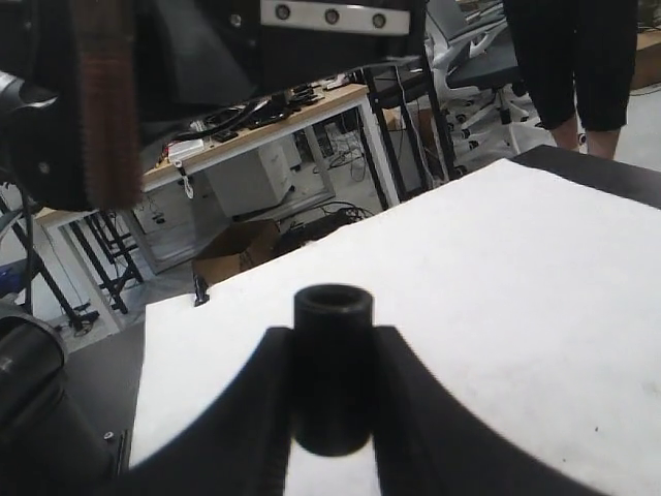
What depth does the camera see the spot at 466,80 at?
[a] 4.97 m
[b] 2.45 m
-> b
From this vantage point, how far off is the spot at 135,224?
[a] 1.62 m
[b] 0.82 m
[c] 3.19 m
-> c
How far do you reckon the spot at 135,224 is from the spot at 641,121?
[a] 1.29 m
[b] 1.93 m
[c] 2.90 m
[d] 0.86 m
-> c
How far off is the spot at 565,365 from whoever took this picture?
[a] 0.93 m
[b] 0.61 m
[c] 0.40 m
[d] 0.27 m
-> c
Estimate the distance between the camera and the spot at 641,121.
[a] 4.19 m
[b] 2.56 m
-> b
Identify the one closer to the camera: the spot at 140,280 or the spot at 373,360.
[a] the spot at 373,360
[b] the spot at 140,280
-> a
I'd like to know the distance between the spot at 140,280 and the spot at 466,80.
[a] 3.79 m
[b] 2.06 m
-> b
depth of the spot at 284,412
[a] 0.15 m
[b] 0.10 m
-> b
